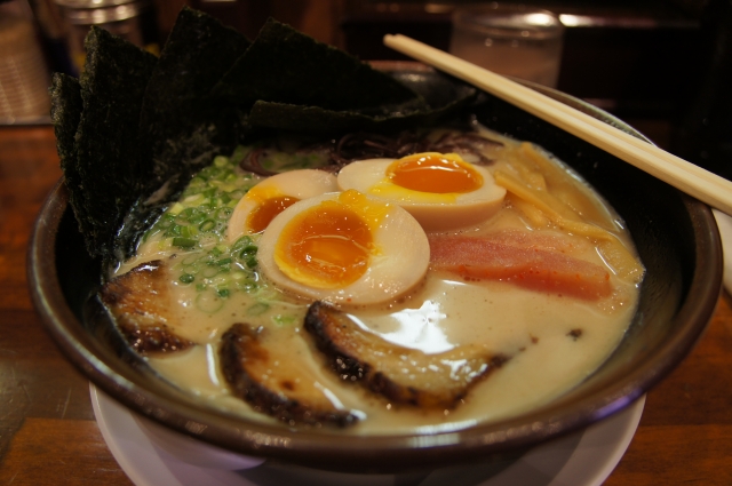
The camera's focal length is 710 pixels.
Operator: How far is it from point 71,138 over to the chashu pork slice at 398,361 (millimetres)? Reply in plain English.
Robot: Close to 125 millimeters.
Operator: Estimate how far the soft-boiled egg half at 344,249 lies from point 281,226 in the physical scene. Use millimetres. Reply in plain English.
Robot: The distance is about 22 millimeters.
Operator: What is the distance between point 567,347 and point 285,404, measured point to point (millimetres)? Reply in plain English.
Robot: roughly 84 millimeters
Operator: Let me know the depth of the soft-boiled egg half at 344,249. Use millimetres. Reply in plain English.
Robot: About 225 millimeters.
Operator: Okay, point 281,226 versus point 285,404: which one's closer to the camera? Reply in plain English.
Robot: That would be point 285,404.
